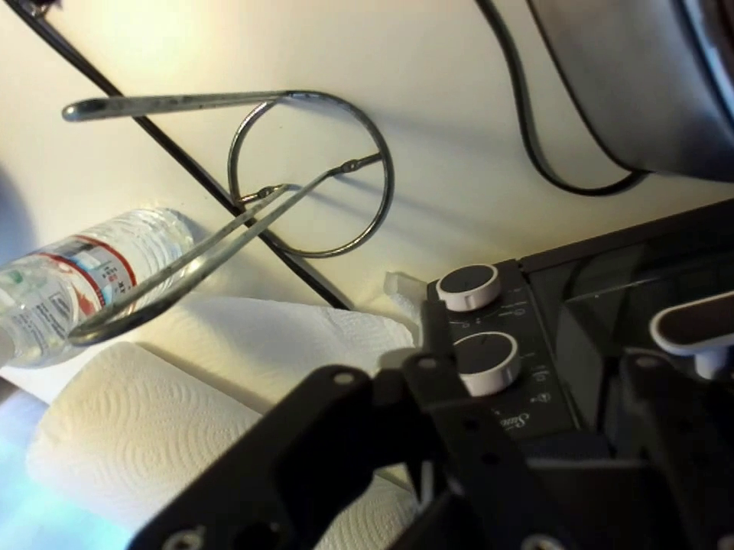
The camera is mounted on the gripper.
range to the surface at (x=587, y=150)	0.390 metres.
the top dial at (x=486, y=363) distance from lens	0.279 metres.
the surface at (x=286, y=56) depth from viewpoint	0.402 metres.
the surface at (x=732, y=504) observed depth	0.074 metres.
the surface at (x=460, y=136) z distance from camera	0.400 metres.
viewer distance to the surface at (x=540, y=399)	0.271 metres.
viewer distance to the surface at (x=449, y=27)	0.377 metres.
